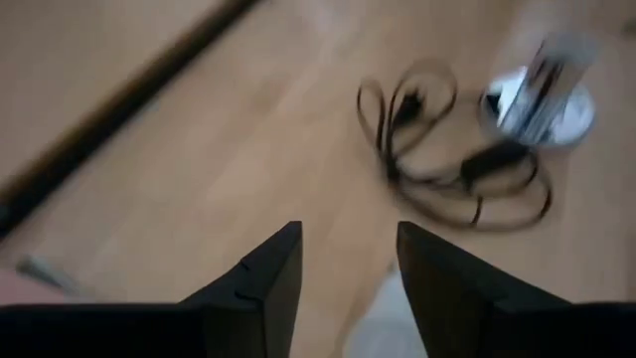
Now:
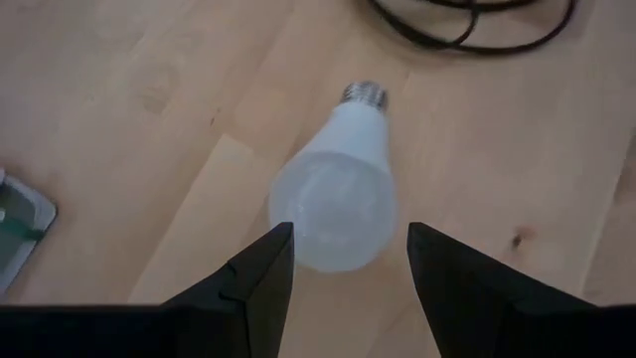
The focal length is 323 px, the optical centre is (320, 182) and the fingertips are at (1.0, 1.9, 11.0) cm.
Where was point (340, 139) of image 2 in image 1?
[389, 303]
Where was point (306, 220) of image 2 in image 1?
out of view
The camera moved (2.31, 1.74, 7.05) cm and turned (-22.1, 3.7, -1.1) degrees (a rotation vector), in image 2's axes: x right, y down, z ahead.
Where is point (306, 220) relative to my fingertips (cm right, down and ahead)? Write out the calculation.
Match in image 1: out of view, so can't triangulate
Estimated depth ≈ 12.1 cm
Right of the camera = (x − centre x) × depth / focal length = (306 − 320) × 12.1 / 323 = -0.5 cm
Down from the camera = (y − centre y) × depth / focal length = (220 − 182) × 12.1 / 323 = 1.4 cm
From the fingertips = (right, down, depth) − fingertips = (-0.5, 1.4, 12.1) − (1.0, 1.9, 11.0) = (-1.5, -0.5, 1.1) cm
Would closing now pinch that exact spot? maybe
